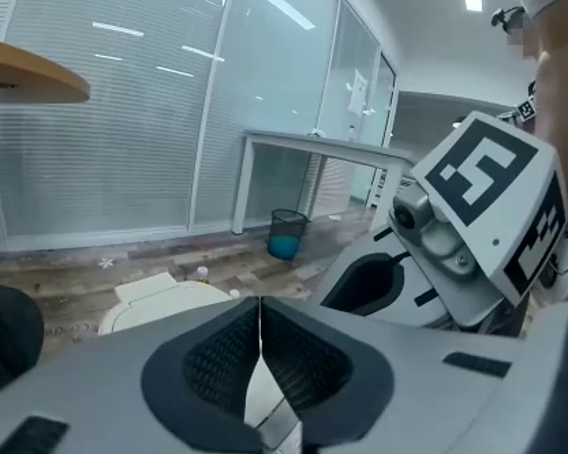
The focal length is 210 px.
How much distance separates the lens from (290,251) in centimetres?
131.8

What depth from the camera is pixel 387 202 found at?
778mm

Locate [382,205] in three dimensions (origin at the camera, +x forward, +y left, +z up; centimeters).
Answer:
(78.8, -39.4, 8.0)

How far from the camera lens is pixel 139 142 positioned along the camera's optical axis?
850mm

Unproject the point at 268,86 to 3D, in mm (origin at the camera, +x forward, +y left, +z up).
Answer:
(1227, 91, 970)

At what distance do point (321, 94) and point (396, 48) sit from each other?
7.638 feet

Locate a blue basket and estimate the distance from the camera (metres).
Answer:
(287,235), 1.294 metres

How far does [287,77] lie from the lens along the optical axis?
129.9 centimetres

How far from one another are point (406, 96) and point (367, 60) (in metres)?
2.045

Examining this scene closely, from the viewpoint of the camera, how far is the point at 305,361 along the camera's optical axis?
0.084 m

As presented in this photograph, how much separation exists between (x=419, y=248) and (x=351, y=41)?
2.540 metres

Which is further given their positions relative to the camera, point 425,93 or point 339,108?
point 425,93

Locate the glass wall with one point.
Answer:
(138, 87)

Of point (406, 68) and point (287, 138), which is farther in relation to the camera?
point (406, 68)

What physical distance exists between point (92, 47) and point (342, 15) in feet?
7.022

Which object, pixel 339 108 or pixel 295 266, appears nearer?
pixel 295 266

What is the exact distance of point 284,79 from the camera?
1292mm

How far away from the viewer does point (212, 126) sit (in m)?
1.086

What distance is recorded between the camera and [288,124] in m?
1.508
